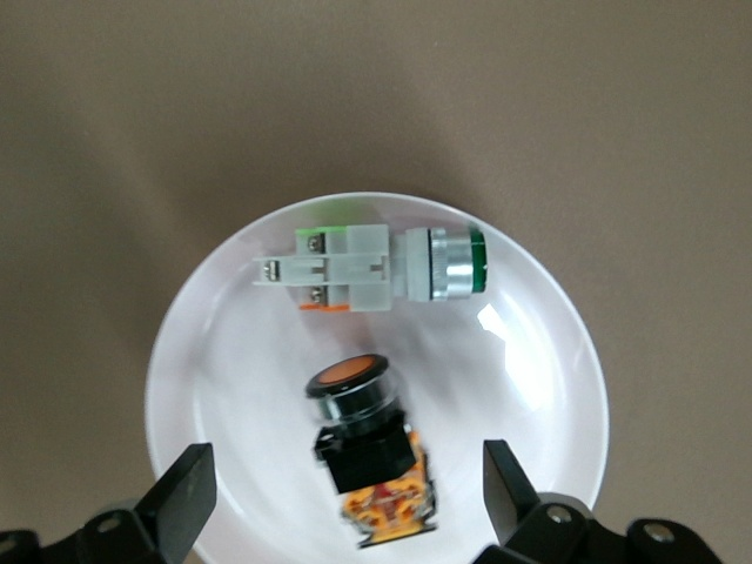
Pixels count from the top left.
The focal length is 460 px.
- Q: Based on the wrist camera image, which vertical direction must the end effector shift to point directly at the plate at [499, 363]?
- Up
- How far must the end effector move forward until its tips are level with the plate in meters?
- Around 0.024 m
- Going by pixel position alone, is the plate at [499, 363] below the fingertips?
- No
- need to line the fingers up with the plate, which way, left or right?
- Right
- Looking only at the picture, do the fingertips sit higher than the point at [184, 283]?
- No
